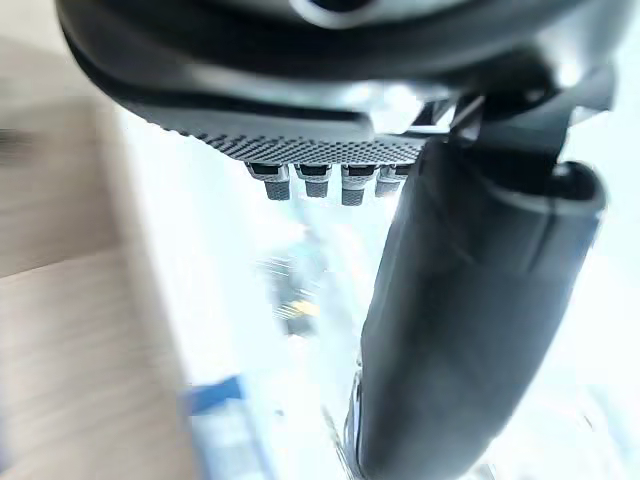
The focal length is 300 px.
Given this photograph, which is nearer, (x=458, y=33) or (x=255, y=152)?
(x=458, y=33)

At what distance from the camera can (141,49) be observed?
0.138 feet

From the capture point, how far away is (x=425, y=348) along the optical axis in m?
0.05

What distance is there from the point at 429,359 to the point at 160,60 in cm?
6.3

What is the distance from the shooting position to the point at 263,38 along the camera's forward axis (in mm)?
40

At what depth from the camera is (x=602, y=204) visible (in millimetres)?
44

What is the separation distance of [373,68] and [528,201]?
0.03 m

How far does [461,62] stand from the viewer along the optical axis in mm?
41

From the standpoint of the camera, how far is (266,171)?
0.398 ft

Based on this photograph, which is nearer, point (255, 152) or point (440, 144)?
point (440, 144)

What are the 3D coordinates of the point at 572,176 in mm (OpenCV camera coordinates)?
(36, -12, 46)

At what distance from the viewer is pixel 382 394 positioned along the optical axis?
61 mm

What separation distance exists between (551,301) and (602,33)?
0.122ft

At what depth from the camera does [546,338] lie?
4.9cm

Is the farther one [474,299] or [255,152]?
[255,152]

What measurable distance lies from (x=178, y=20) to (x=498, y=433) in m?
0.09

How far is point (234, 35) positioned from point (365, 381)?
0.07 meters

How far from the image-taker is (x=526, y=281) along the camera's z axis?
4.5 centimetres

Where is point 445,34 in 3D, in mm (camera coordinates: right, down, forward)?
(14, -28, 38)

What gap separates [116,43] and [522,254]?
0.07m

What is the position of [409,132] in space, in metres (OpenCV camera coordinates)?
(0.015, -0.024, 0.059)
